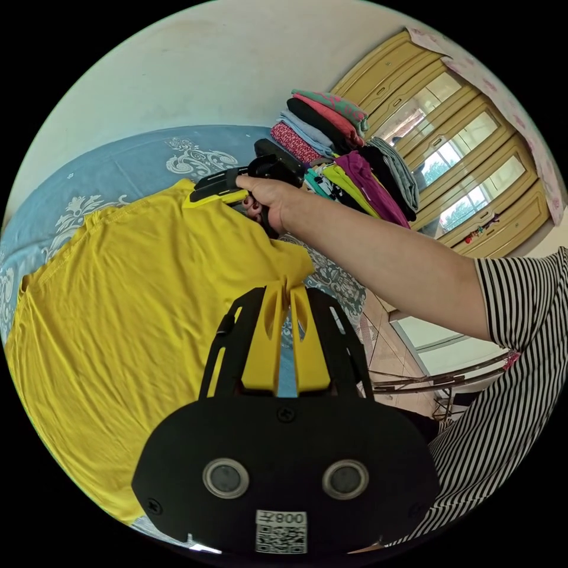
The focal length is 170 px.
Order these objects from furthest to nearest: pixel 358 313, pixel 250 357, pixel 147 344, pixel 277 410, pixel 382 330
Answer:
1. pixel 382 330
2. pixel 358 313
3. pixel 147 344
4. pixel 250 357
5. pixel 277 410

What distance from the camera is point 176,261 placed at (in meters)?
0.267

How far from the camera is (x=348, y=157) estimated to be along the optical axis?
0.339 metres

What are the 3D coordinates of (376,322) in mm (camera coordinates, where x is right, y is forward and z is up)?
(963, 1587, -365)

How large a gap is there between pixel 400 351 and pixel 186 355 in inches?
89.79

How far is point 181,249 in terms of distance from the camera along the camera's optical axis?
0.907 feet

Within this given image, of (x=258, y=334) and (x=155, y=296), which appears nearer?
(x=258, y=334)

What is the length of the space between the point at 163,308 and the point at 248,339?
238 mm

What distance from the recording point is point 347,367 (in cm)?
6.6

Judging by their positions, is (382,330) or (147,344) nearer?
(147,344)

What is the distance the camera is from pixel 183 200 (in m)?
0.306

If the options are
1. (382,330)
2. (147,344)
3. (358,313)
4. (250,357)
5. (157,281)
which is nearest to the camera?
(250,357)

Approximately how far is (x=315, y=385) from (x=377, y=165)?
92.9 centimetres

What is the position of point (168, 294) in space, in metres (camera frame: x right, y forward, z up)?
(-0.199, 0.243, -0.010)

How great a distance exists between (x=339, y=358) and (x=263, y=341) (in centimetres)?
3.7

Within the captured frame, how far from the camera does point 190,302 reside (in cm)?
25.8

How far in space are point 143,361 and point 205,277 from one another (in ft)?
0.580

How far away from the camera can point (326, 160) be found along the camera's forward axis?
722 mm

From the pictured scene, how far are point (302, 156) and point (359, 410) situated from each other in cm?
102.4

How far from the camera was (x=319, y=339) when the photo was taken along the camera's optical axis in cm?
8.1

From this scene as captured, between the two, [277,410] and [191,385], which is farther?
[191,385]

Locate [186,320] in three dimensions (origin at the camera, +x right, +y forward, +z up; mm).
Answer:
(-163, 243, -53)

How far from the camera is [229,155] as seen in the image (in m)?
0.518
